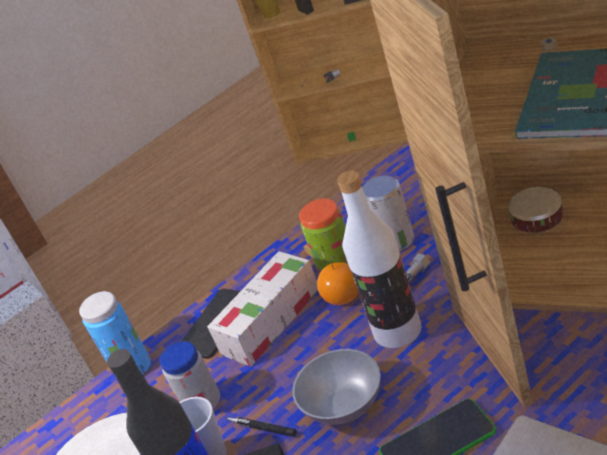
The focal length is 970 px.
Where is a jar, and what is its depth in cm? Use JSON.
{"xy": [323, 232], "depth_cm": 158.0}
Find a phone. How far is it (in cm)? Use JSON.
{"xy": [445, 432], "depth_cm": 130.9}
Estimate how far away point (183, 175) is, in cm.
386.6
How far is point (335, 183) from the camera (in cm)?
352.2
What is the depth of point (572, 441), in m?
1.236
